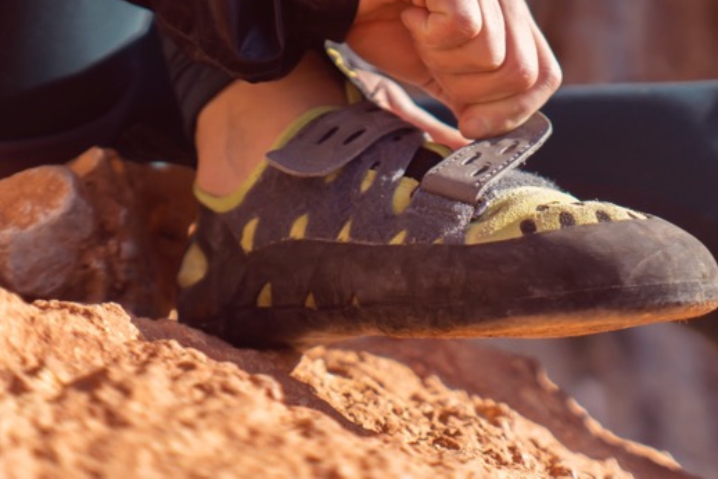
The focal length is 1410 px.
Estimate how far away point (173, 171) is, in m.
0.88
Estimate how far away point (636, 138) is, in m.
0.84
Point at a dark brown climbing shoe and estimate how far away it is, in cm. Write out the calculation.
Location: (426, 243)
Edge pixels: (196, 235), (715, 264)
Size in pixels = sqrt((715 - 196)^2 + (264 - 235)^2) = 520 px
True size: about 23.6 cm
Depth = focal length * true size / size in pixels = 1410 * 23.6 / 520 = 64.0 cm
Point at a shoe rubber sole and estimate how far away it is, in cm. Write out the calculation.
Location: (460, 286)
Edge pixels: (185, 299), (717, 274)
Size in pixels = sqrt((717 - 185)^2 + (299 - 274)^2) = 533 px
True size: about 23.0 cm
Depth = focal length * true size / size in pixels = 1410 * 23.0 / 533 = 60.8 cm
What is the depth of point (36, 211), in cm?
72.1
